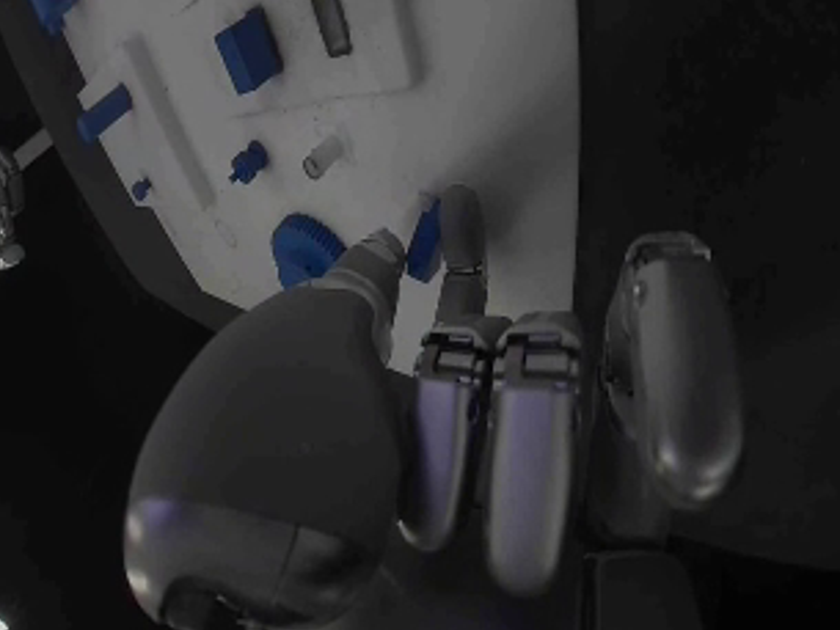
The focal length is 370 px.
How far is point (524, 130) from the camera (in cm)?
10.9
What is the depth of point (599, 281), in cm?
13.2
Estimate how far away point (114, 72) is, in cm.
19.7
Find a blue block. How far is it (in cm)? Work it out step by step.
Position in the image: (249, 50)
Endpoints: (238, 22), (262, 83)
Size in the image = √((262 − 238)² + (83 − 22)²) = 66 px
Actual size ≈ 2.1 cm
Depth = focal length × actual size ÷ size in the image = 370 × 2.1 ÷ 66 = 11.8 cm
